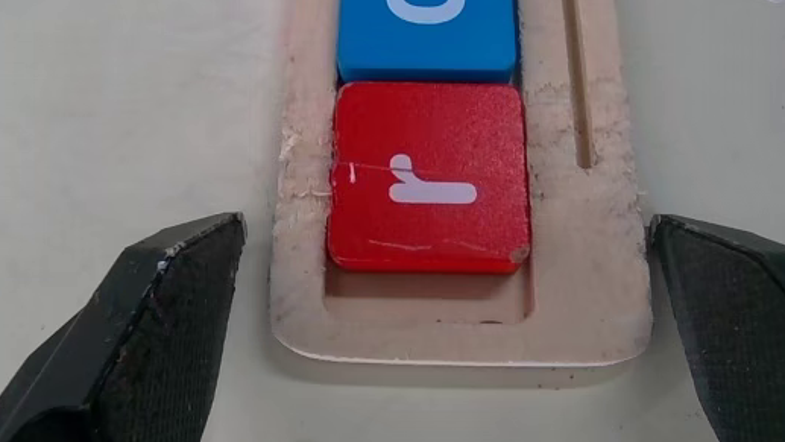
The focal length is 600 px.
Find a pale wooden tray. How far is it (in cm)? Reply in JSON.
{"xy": [573, 310], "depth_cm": 9.4}
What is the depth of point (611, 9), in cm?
11.2
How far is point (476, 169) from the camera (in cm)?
9.5
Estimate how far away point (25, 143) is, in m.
0.11
